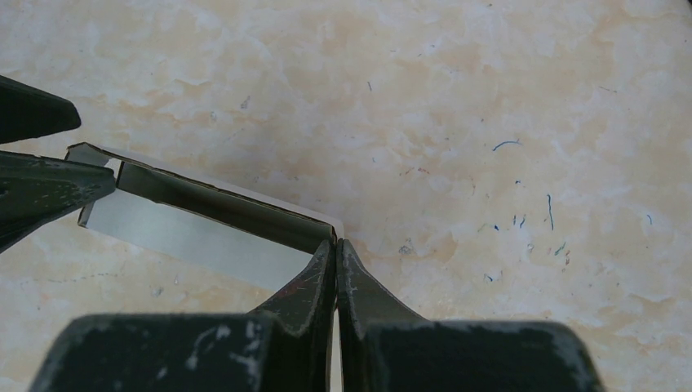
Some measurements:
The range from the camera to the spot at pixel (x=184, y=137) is 25.4 cm.
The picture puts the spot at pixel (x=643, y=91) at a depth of 24.9 cm.
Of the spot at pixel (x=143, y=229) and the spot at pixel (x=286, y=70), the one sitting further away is the spot at pixel (x=286, y=70).
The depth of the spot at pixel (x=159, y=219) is 15.8 cm.
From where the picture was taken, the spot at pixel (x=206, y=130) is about 25.5 cm away.
